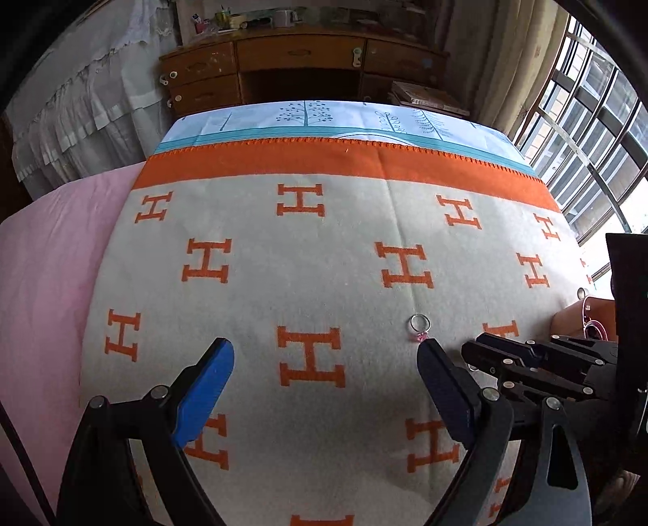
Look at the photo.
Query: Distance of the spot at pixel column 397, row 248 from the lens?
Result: 21.7 centimetres.
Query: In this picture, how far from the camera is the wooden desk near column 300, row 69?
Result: 75.5 centimetres.
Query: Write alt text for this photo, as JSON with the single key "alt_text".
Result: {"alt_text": "Black gripper jaws over a pale blanket with orange H shapes, with a small metal ring on it, a wooden desk behind and a barred window to the right."}
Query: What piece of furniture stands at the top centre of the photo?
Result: A wooden desk with drawers
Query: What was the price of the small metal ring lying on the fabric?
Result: Can't tell from the photo
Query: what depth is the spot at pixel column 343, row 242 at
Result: 21.7 centimetres.
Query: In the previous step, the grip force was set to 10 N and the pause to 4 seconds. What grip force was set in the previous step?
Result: The grip force was set to 10 N.
